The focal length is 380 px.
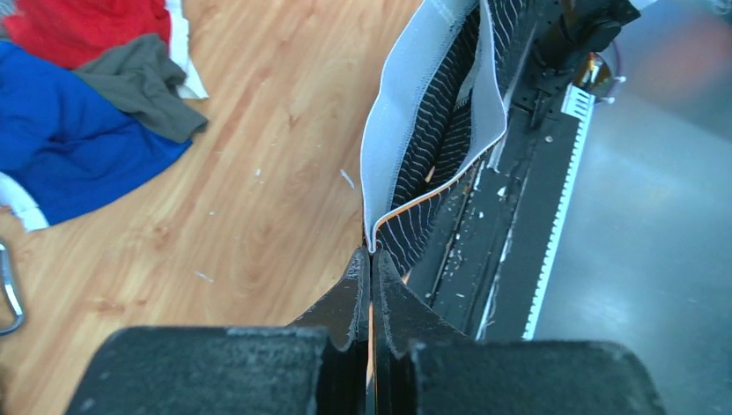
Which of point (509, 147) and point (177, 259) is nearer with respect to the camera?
point (177, 259)

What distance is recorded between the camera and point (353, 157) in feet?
1.554

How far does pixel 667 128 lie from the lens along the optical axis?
0.552 metres

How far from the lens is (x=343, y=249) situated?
17.56 inches

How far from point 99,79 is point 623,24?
57.3cm

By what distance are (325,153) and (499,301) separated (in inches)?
10.92

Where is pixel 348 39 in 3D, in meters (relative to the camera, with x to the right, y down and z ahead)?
(-0.023, -0.225, 0.510)

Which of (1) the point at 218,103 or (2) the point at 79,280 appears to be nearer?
(2) the point at 79,280

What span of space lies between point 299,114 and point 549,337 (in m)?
0.409

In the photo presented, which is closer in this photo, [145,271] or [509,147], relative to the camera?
[145,271]

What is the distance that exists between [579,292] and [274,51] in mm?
495

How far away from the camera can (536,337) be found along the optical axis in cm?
45.2

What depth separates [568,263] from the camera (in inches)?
18.84

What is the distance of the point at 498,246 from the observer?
472mm

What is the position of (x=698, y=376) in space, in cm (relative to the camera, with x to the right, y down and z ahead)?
(42.5, 21.6, 46.8)

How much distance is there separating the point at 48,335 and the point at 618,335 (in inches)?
25.34

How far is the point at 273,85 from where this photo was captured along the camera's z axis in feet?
1.573

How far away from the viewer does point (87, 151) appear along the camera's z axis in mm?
400

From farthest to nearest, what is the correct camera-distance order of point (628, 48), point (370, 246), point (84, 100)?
point (628, 48), point (84, 100), point (370, 246)

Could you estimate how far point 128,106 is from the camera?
397 millimetres

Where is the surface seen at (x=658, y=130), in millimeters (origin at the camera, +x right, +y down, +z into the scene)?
(432, -113, 548)

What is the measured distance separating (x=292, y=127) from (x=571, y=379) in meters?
0.466

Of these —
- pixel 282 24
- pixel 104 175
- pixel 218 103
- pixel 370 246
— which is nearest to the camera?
pixel 370 246
